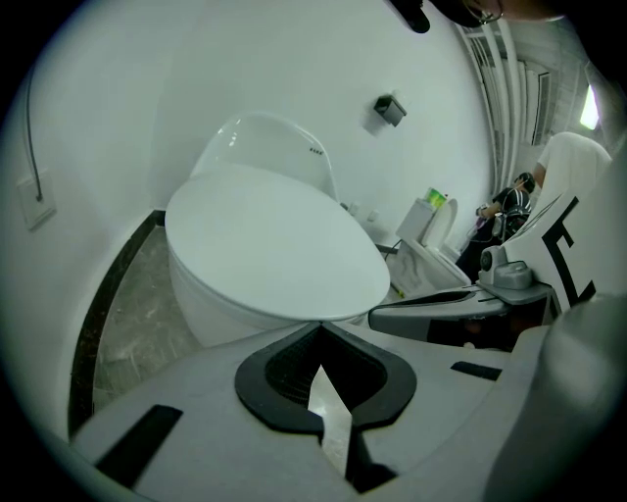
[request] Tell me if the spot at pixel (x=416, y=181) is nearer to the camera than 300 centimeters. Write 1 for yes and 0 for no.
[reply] 1
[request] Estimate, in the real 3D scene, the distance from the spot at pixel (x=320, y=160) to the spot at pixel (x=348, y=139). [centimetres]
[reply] 46.9 centimeters
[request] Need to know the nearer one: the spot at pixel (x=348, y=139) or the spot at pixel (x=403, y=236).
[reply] the spot at pixel (x=348, y=139)
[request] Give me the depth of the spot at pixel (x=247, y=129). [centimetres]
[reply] 31.4 centimeters
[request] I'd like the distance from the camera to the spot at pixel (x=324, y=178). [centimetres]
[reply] 47.8 centimeters
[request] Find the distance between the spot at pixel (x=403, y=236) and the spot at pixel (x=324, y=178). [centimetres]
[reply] 84.0 centimeters
